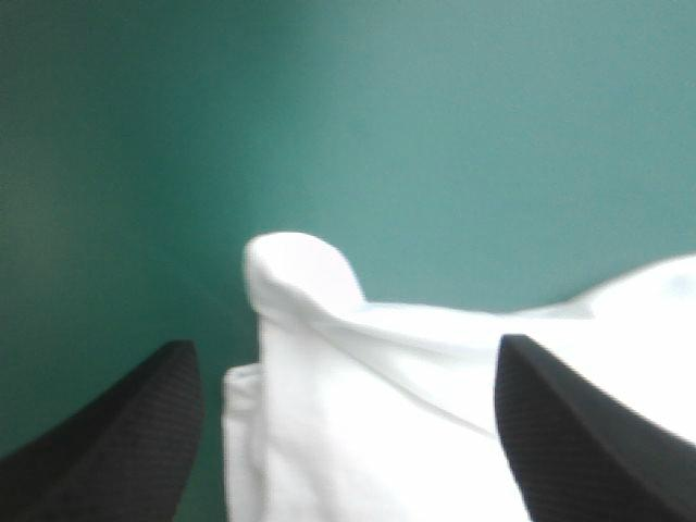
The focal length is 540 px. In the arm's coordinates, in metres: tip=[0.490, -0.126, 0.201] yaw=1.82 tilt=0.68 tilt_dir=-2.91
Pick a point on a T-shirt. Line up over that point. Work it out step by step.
T-shirt: pixel (303, 271)
Spot straight below the gripper: (346, 392)
Error right in the picture ≈ -0.018 m
Error up in the picture ≈ 0.055 m
Picture right, in the arm's axes = (cos(yaw), sin(yaw)) = (cos(1.82), sin(1.82)) = (-0.247, 0.969)
Picture up, in the arm's axes = (-sin(yaw), cos(yaw)) = (-0.969, -0.247)
Move = error right × picture right + error up × picture up = -0.018 × (-0.247, 0.969) + 0.055 × (-0.969, -0.247) = (-0.049, -0.031) m
New position = tip + move = (0.490, -0.126) + (-0.049, -0.031) = (0.441, -0.157) m
Distance to move = √((-0.049)² + (-0.031)²) = 0.058 m
Lined up before moving (within 0.02 m)? 0.058 ≥ 0.02, so no
